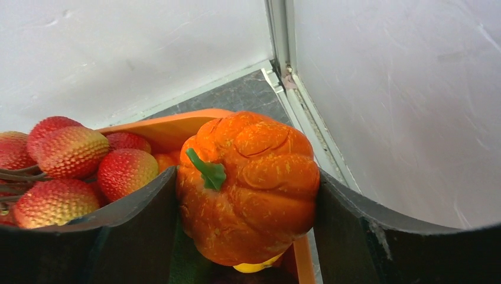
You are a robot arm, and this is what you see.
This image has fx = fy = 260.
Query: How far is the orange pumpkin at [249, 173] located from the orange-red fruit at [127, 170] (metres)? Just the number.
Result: 0.094
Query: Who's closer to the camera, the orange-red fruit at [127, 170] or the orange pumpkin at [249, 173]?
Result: orange pumpkin
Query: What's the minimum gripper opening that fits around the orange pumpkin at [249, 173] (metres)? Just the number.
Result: 0.066
